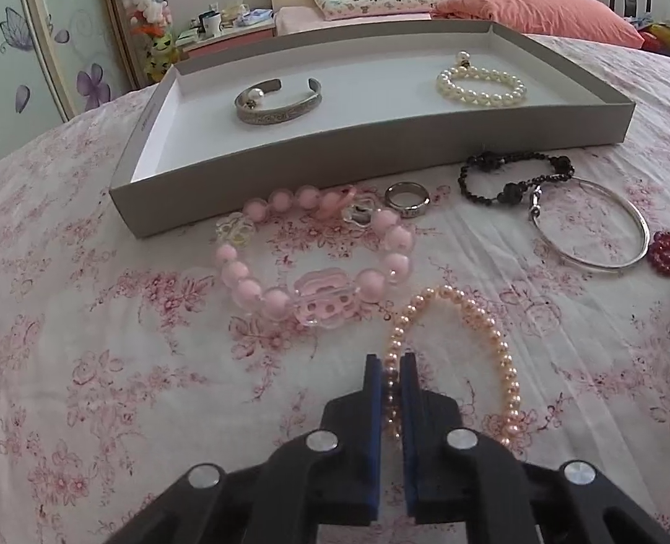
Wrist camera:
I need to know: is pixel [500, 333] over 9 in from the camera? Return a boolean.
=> False
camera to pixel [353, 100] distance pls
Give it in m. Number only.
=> 0.256
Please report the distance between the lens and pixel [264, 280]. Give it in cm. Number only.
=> 16.0
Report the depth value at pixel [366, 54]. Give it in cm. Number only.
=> 31.6
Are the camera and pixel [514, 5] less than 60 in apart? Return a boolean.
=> True
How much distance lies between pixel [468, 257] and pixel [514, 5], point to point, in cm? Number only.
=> 123.9
